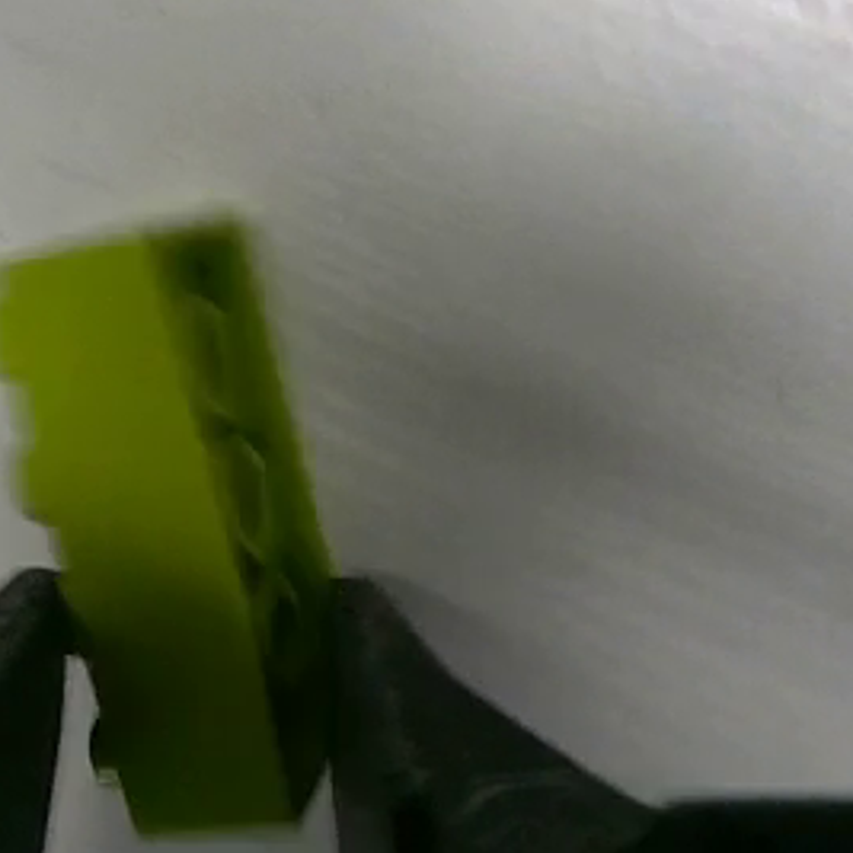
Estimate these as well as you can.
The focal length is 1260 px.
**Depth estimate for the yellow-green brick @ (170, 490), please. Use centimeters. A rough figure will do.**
13 centimeters

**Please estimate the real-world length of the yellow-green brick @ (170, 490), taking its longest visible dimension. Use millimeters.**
63 millimeters

